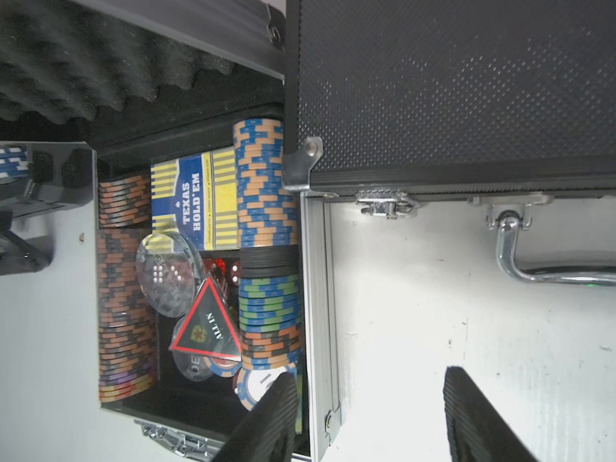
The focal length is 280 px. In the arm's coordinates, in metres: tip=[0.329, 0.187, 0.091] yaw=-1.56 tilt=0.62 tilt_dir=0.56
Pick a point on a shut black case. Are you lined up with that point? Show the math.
Shut black case: pixel (494, 75)
Where the gripper would land, going straight down: (396, 317)
Error right in the picture ≈ 0.047 m
Error up in the picture ≈ 0.100 m
Picture right, in the arm's axes = (cos(yaw), sin(yaw)) = (cos(-1.56), sin(-1.56)) = (0.011, -1.000)
Picture up, in the arm's axes = (-sin(yaw), cos(yaw)) = (1.000, 0.011)
Move = error right * picture right + error up * picture up = 0.047 * (0.011, -1.000) + 0.100 * (1.000, 0.011) = (0.101, -0.046) m
Goal = tip + move = (0.329, 0.187) + (0.101, -0.046) = (0.430, 0.141) m
Distance to move = sqrt(0.101^2 + (-0.046)^2) = 0.111 m
Lined up (within 0.02 m)? 0.111 >= 0.02, so no
